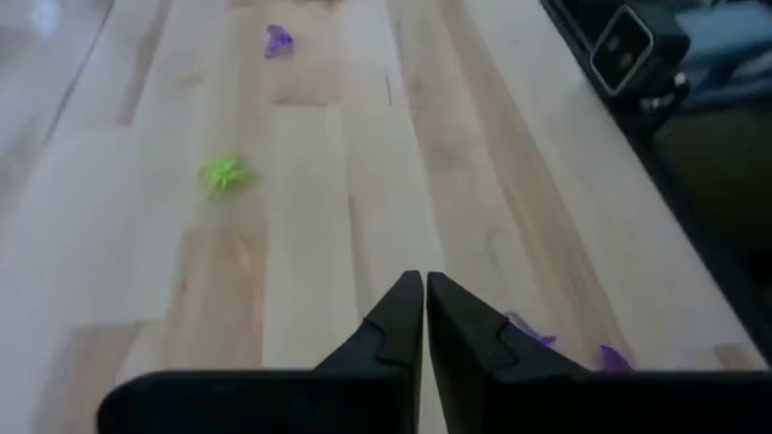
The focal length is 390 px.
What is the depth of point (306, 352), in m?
0.172
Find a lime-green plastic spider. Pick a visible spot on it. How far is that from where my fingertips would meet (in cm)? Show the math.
Where the fingertips would meet: pixel (425, 288), depth ≈ 11.0 cm
Lime-green plastic spider: pixel (226, 174), depth ≈ 22.3 cm
Forward = object depth - fingertip depth = 22.3 - 11.0 = 11.3 cm
Right of the fingertips ≈ -10.3 cm
Down from the fingertips ≈ -4.6 cm
Total distance = √(forward² + right² + down²) = √(11.3² + (-10.3)² + (-4.6)²) = 16.0 cm
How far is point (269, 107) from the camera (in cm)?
25.5
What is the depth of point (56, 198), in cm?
20.8
